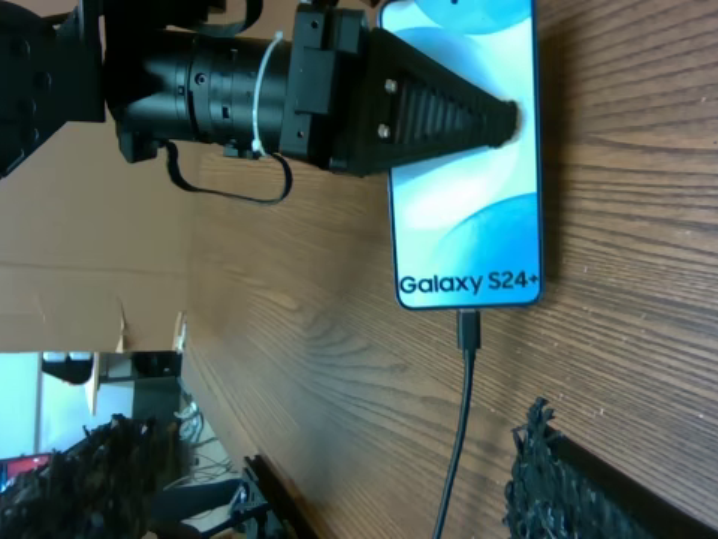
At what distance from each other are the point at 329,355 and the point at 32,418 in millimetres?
3833

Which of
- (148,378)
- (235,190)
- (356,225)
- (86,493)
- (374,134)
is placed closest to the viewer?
(86,493)

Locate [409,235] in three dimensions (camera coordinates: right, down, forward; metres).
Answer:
(0.026, -0.017, 0.253)

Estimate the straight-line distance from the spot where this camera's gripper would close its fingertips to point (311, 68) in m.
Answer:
0.160

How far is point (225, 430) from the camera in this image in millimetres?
693

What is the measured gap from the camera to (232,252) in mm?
700

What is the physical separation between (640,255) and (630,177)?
3.8 centimetres

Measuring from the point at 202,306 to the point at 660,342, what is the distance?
720 mm

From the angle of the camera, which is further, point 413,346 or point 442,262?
point 413,346

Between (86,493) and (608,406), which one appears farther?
(608,406)

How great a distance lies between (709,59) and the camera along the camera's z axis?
0.691 feet

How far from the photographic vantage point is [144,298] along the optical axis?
864 millimetres

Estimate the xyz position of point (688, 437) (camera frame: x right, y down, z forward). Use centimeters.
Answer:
(14.0, 7.1, 21.1)

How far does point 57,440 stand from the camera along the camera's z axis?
3.340m

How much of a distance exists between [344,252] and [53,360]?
3.569ft

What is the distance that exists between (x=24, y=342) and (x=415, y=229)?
78.9cm

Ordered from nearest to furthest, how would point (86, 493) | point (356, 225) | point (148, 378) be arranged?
point (86, 493)
point (356, 225)
point (148, 378)

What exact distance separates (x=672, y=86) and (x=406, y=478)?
0.292 metres

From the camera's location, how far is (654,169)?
0.743ft

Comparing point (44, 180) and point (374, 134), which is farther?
point (44, 180)

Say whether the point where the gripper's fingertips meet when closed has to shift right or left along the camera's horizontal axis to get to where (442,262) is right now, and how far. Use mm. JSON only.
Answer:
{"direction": "right", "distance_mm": 46}

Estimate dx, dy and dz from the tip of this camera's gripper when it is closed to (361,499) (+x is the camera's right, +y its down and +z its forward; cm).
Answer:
(0.6, 15.7, 30.9)

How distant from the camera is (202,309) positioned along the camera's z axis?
81.8 centimetres

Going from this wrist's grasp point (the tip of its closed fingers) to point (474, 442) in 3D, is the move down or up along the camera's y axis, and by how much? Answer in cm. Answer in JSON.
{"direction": "down", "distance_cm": 7.4}

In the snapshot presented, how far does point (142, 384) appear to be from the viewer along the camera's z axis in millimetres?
3368

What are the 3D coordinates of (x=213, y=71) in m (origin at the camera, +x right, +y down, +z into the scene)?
(-0.070, -0.095, 0.230)

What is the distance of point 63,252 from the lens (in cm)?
77.7
